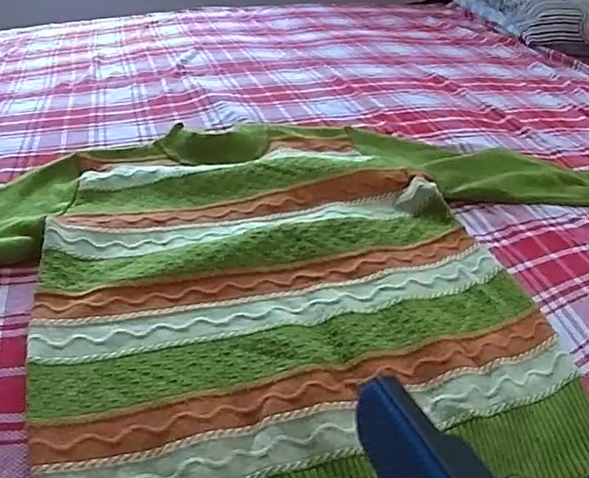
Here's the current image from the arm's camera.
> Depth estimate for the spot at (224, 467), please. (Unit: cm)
30 centimetres.
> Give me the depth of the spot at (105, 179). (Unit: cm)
54 centimetres.
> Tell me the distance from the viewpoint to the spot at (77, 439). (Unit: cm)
29 centimetres.
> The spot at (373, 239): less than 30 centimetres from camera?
No.
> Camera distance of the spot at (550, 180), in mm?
613 millimetres.
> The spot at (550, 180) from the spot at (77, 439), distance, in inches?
24 inches.
